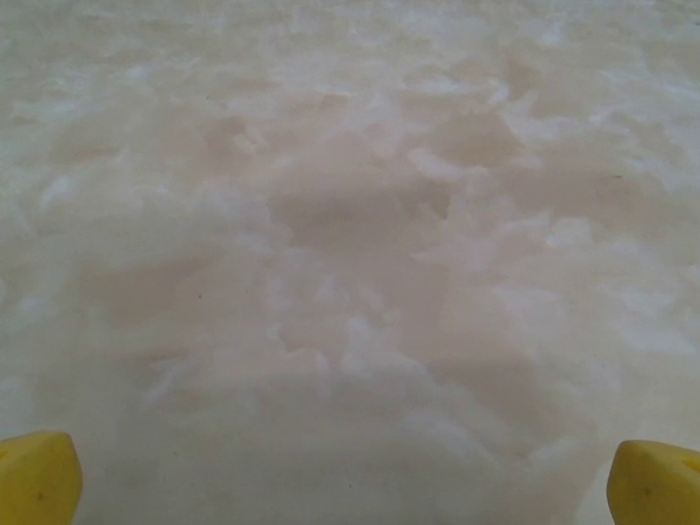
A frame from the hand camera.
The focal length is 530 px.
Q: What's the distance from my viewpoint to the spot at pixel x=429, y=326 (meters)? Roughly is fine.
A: 0.18 m.
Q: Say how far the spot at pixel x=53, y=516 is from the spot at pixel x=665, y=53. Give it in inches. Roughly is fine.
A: 13 in.
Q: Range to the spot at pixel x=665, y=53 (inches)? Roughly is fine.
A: 11 in.
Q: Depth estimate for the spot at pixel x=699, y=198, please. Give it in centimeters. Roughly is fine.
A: 21 cm.
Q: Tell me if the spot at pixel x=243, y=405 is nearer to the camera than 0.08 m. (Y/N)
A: N.
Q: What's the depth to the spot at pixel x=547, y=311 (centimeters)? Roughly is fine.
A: 18 cm.
